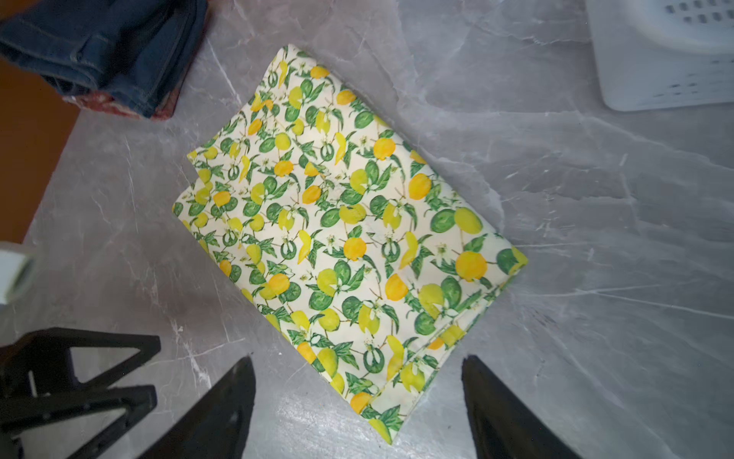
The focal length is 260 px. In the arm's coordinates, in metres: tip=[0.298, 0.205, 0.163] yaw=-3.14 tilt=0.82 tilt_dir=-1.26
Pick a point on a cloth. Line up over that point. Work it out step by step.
Cloth: pixel (363, 257)
Where the gripper would land: (405, 333)
Error right in the picture ≈ -0.037 m
Error up in the picture ≈ 0.065 m
Picture right, in the arm's axes = (cos(yaw), sin(yaw)) = (cos(-3.14), sin(-3.14)) = (-1.000, -0.002)
Picture up, in the arm's axes = (-sin(yaw), cos(yaw)) = (0.002, -1.000)
Move = error right · picture right + error up · picture up = -0.037 · (-1.000, -0.002) + 0.065 · (0.002, -1.000) = (0.037, -0.065) m
Goal = tip + move = (0.298, 0.205) + (0.037, -0.065) = (0.335, 0.140) m
Length of the move = √(0.037² + (-0.065)²) = 0.075 m
Already lined up (within 0.02 m)? 0.075 ≥ 0.02, so no
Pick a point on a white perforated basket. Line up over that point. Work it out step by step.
White perforated basket: pixel (663, 45)
Where the gripper would land: (405, 333)
Error right in the picture ≈ 0.158 m
Error up in the picture ≈ 0.146 m
Picture right, in the arm's axes = (cos(yaw), sin(yaw)) = (cos(-3.14), sin(-3.14)) = (-1.000, -0.002)
Picture up, in the arm's axes = (-sin(yaw), cos(yaw)) = (0.002, -1.000)
Move = error right · picture right + error up · picture up = 0.158 · (-1.000, -0.002) + 0.146 · (0.002, -1.000) = (-0.158, -0.146) m
Goal = tip + move = (0.298, 0.205) + (-0.158, -0.146) = (0.140, 0.059) m
Length of the move = √((-0.158)² + (-0.146)²) = 0.215 m
Already lined up (within 0.02 m)? 0.215 ≥ 0.02, so no
